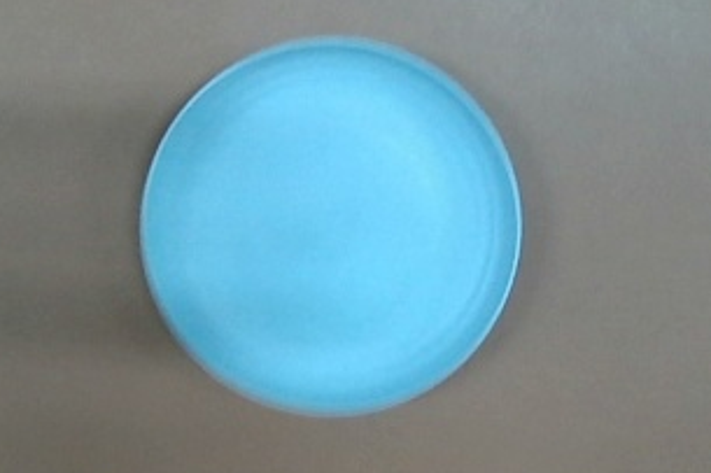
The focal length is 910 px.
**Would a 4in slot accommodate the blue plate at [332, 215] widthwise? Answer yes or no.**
no

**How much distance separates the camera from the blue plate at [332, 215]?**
The camera is separated from the blue plate at [332, 215] by 19.4in.

